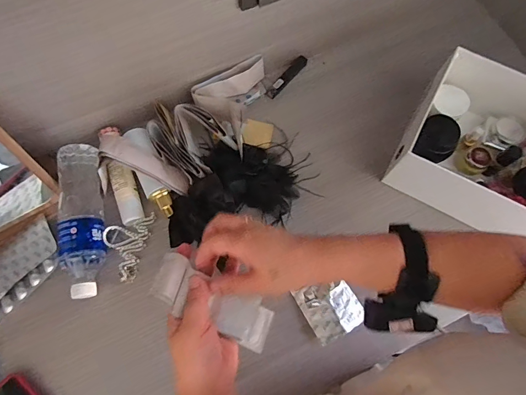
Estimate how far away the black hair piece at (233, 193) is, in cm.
56.9
